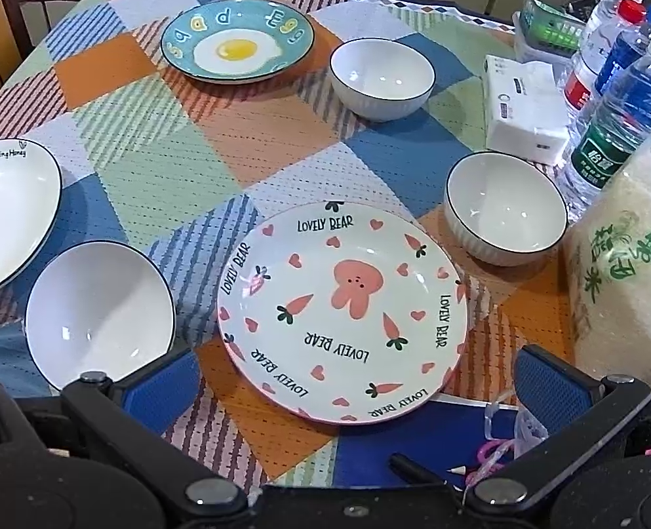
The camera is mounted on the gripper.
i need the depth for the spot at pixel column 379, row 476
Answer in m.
0.338 m

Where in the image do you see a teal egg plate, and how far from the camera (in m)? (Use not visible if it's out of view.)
column 236, row 40, 0.598 m

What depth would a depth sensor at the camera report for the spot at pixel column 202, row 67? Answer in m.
0.564 m

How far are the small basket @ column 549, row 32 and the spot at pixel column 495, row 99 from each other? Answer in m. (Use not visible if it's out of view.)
0.172 m

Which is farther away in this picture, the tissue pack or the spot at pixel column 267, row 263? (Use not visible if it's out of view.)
the tissue pack

